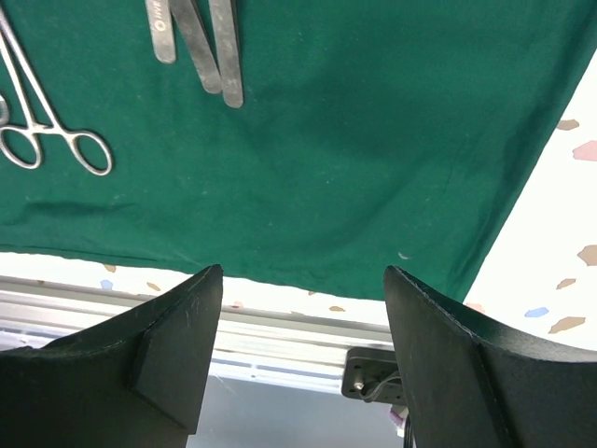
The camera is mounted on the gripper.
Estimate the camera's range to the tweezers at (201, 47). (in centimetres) 17.0 cm
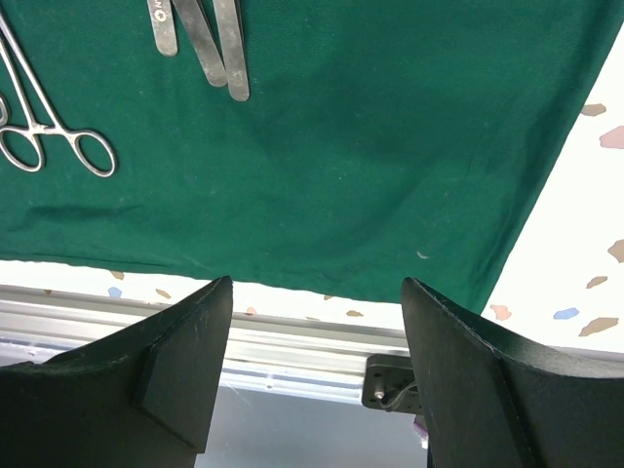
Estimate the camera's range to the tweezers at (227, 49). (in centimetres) 17.1 cm
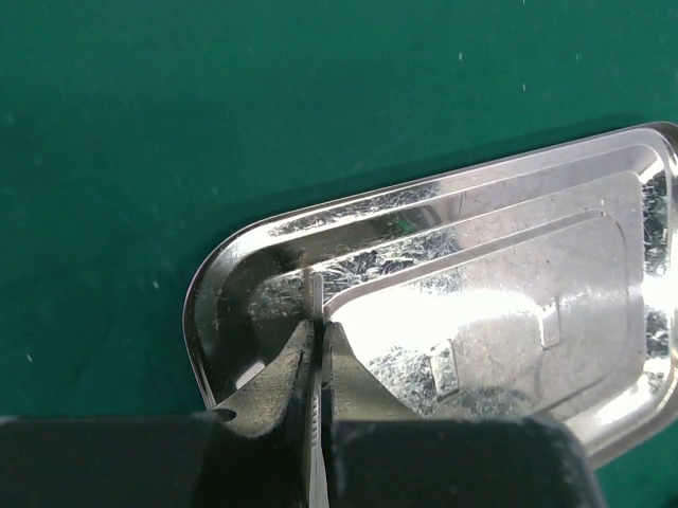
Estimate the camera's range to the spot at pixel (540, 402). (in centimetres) 19.7 cm
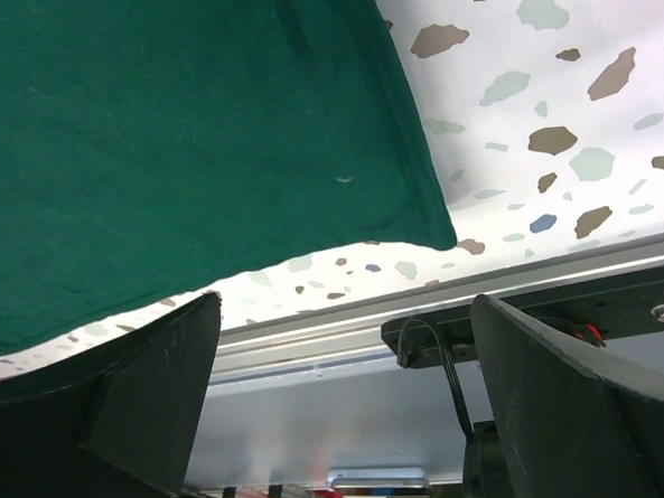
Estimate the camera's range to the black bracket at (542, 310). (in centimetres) 28.5 cm
